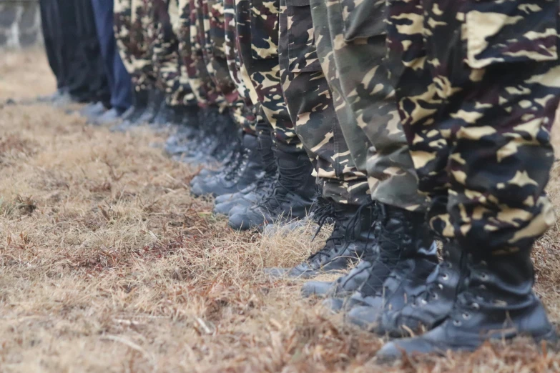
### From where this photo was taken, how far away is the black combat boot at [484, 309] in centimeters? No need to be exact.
161

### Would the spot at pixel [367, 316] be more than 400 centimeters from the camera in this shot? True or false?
False

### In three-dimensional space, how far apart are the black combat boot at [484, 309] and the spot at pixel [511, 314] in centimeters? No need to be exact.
5

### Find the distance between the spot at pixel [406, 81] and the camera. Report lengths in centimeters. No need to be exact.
163

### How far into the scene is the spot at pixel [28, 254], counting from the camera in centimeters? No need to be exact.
219

